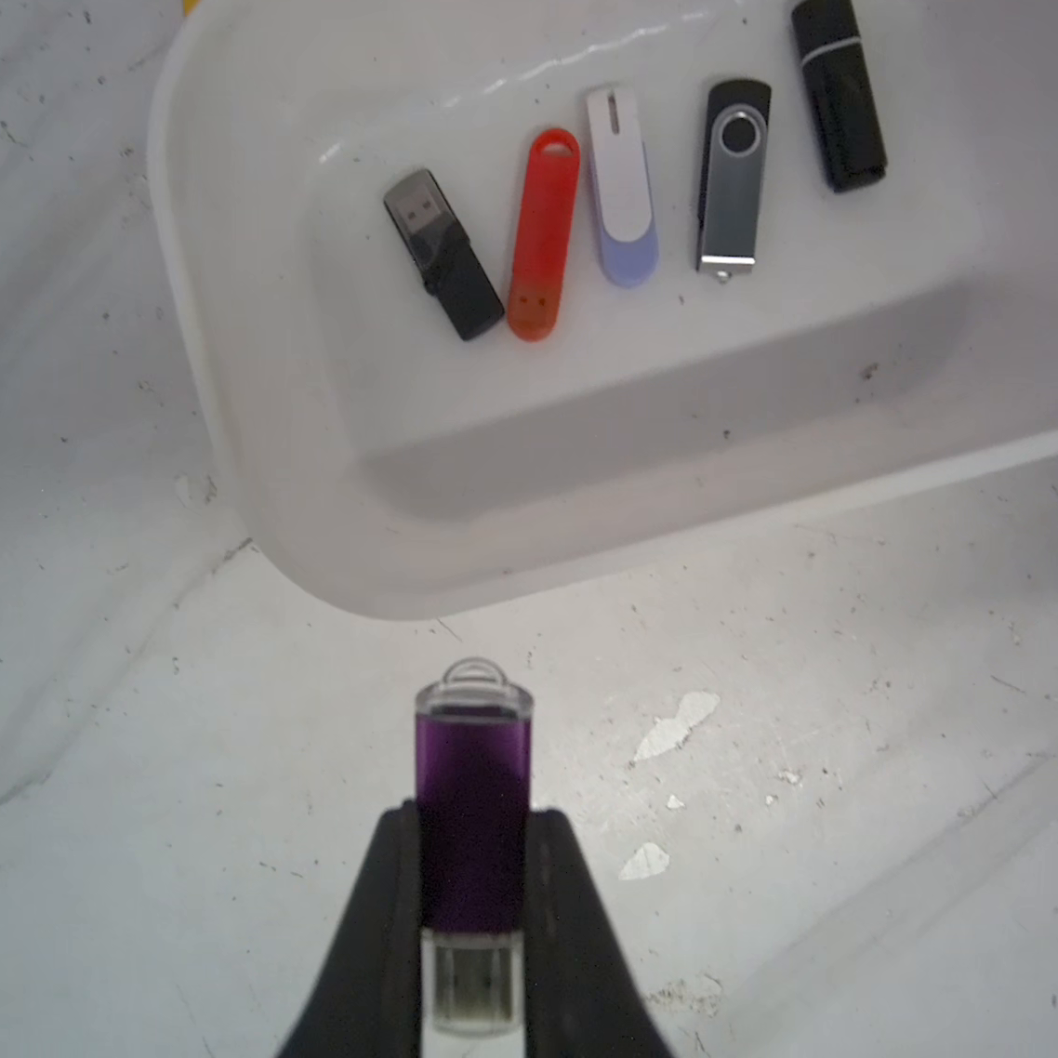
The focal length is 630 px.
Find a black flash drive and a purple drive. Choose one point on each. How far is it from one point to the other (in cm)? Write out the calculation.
Black flash drive: at (434, 234), depth ≈ 21.2 cm
Purple drive: at (471, 719), depth ≈ 9.3 cm
Gap in the image plane ≈ 11.4 cm
Depth gap = 21.2 - 9.3 = 11.9 cm
Straight-line distance = sqrt(gap in the image plane^2 + depth gap^2) = sqrt(11.4^2 + 11.9^2) = 16.5 cm
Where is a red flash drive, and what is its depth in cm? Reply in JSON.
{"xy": [551, 172], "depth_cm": 20.8}
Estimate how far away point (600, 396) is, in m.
0.216
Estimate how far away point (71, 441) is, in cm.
23.8
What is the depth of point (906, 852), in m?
0.213
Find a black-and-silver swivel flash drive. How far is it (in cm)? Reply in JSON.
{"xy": [737, 114], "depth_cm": 19.9}
